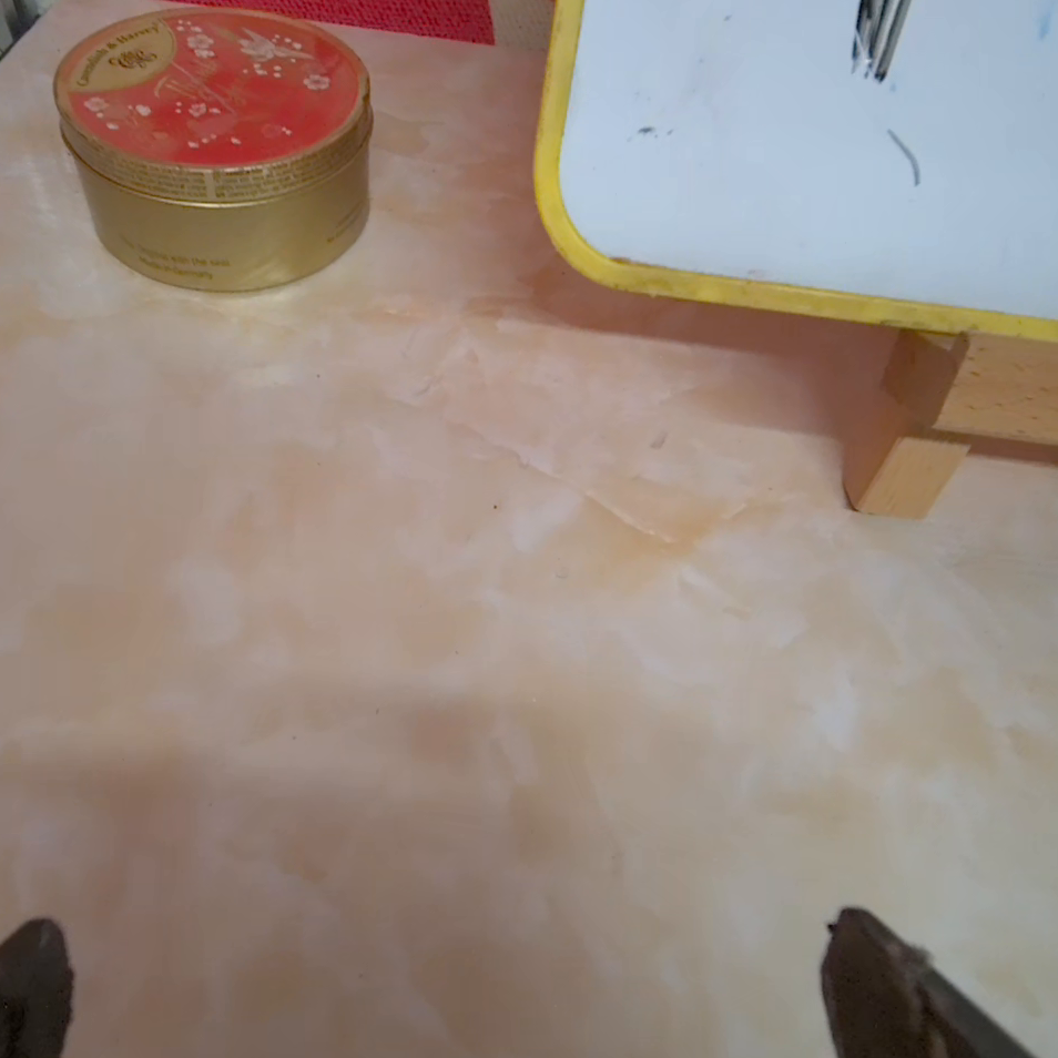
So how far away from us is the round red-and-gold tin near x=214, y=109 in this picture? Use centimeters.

Somewhere near 22.7 cm.

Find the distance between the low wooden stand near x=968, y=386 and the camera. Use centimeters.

It's 16.0 cm away.

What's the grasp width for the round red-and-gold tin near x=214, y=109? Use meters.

Best guess: 0.088 m.

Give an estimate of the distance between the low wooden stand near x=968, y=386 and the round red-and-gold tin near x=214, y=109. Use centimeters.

21.5 cm or so.

